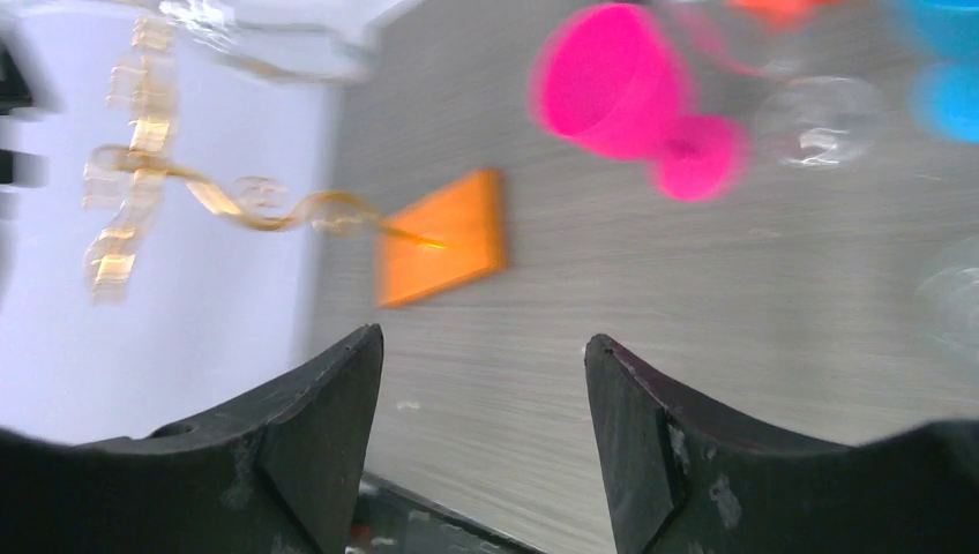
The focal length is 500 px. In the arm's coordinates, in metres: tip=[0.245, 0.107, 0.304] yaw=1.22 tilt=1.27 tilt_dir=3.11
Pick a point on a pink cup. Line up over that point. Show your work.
Pink cup: at (610, 83)
Spot straight below the gripper: (780, 376)
Error right in the image: about -0.042 m
Error up in the image: about 0.188 m
Image right, in the arm's axes = (cos(yaw), sin(yaw)) = (cos(1.22), sin(1.22)) = (0.344, 0.939)
Image up, in the arm's axes = (-sin(yaw), cos(yaw)) = (-0.939, 0.344)
Move = error right * image right + error up * image up = -0.042 * (0.344, 0.939) + 0.188 * (-0.939, 0.344) = (-0.191, 0.025) m
Goal = tip + move = (0.245, 0.107) + (-0.191, 0.025) = (0.054, 0.132) m
Length of the move = sqrt((-0.191)^2 + 0.025^2) = 0.193 m
Lined up before moving (within 0.02 m)? 0.193 >= 0.02, so no
